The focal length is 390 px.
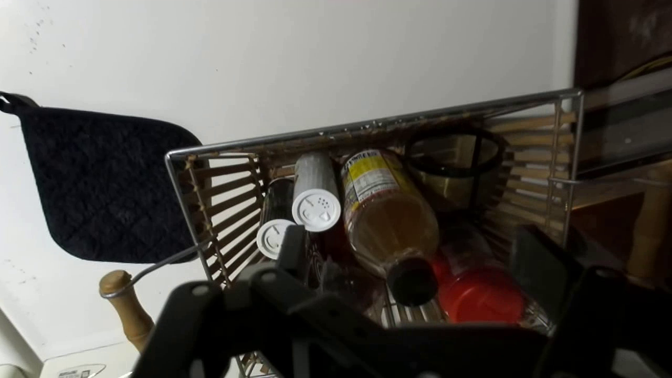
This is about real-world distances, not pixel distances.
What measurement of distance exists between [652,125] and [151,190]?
169.8 cm

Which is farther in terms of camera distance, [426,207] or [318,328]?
[426,207]

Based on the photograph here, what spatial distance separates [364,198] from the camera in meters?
0.296

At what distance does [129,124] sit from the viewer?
14.55 inches

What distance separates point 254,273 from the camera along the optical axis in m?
0.117

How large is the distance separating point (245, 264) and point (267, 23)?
234 millimetres

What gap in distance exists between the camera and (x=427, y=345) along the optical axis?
86 millimetres

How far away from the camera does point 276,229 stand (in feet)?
1.080

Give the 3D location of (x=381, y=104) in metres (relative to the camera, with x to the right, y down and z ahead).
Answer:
(0.043, -0.087, 0.387)

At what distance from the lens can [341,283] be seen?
0.299m

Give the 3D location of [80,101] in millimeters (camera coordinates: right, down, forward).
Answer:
(-241, -84, 361)

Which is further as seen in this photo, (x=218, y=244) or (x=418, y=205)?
(x=218, y=244)

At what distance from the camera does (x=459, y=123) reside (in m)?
0.394

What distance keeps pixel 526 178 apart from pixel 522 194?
0.74 inches

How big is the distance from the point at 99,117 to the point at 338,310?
1.206 ft

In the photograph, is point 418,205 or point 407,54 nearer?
point 418,205

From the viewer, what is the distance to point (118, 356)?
48.7 centimetres

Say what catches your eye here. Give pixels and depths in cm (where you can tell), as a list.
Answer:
- dark-rimmed glass vessel (454, 157)
- red-lidded jar (483, 297): 33.3 cm
